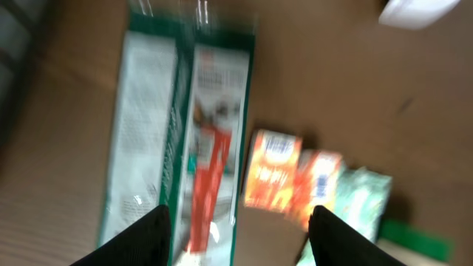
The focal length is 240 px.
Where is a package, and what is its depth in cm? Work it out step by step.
Location: (321, 163)
Edges: (293, 185), (334, 194)
Size in pixels = sqrt((334 - 293)^2 + (194 - 185)^2) = 42 px
Actual size: about 4.0 cm
Depth = focal length * actual size / size in pixels = 240 * 4.0 / 42 = 22.9 cm
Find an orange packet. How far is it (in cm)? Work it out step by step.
Location: (276, 146)
Edges: (248, 166), (294, 175)
Size in pixels = sqrt((294 - 248)^2 + (175 - 166)^2) = 47 px
Actual size: about 4.9 cm
Depth = focal length * actual size / size in pixels = 240 * 4.9 / 47 = 25.0 cm
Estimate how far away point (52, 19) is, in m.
0.242
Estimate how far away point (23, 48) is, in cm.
22.0
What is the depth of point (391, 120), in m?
0.321
